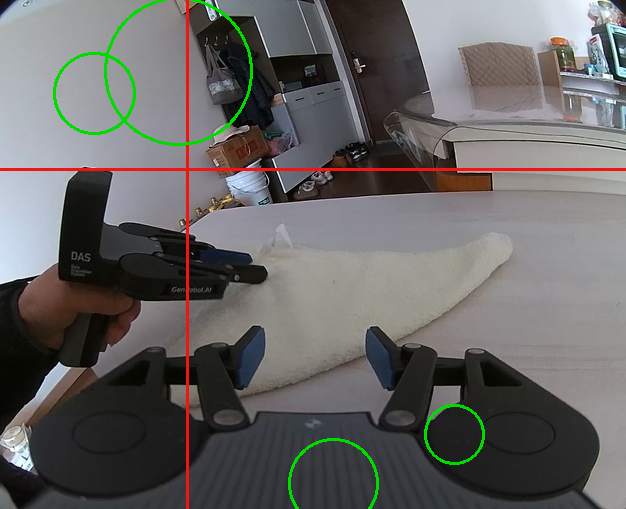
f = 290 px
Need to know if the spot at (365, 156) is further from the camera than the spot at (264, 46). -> Yes
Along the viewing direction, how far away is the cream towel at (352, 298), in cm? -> 23
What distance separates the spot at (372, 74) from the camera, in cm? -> 278
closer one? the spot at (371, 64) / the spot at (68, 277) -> spot at (68, 277)
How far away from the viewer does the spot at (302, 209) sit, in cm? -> 45
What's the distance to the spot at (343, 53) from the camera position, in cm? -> 272
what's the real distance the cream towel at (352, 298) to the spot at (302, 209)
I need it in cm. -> 25
